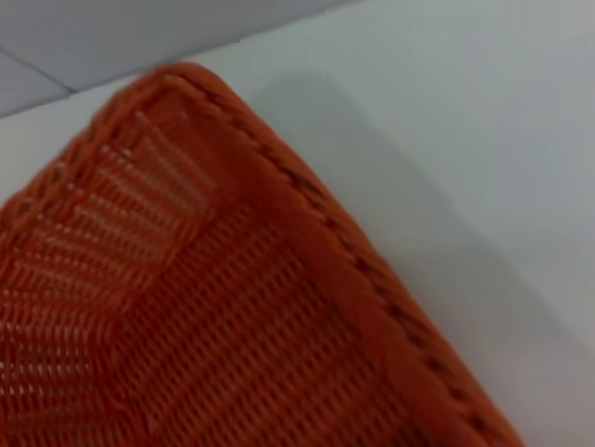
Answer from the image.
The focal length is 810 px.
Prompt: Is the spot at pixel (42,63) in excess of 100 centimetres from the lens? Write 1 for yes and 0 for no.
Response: 0

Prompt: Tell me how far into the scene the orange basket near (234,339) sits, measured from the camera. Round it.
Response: 41 centimetres

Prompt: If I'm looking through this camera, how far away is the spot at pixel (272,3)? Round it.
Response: 46 centimetres

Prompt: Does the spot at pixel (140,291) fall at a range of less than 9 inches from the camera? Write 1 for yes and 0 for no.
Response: 0

